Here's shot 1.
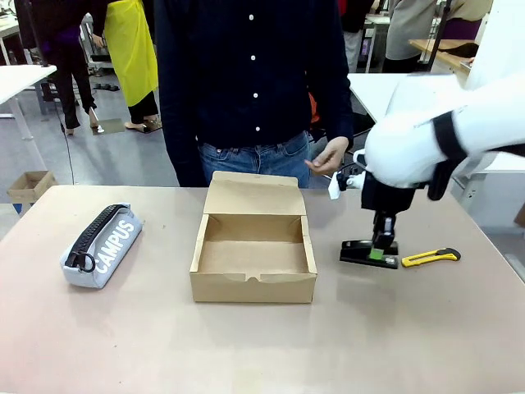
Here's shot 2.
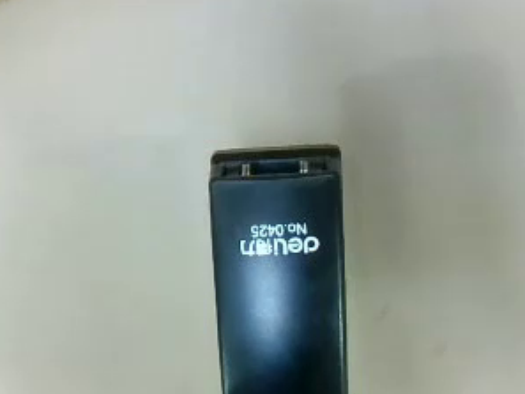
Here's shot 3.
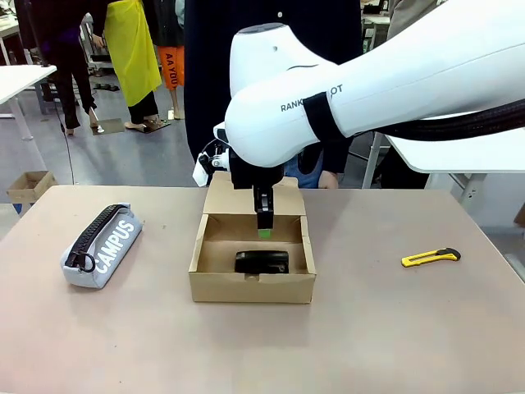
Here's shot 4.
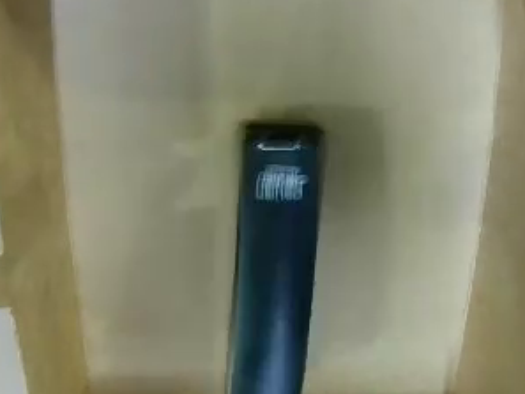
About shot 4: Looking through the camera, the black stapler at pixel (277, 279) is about 23cm away.
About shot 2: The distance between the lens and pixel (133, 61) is 21cm.
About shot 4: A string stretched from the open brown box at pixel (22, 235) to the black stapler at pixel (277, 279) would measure 9cm.
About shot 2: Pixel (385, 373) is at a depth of 23cm.
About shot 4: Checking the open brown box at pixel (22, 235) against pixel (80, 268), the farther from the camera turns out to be pixel (80, 268).
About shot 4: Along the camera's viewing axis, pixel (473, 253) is 28cm out.
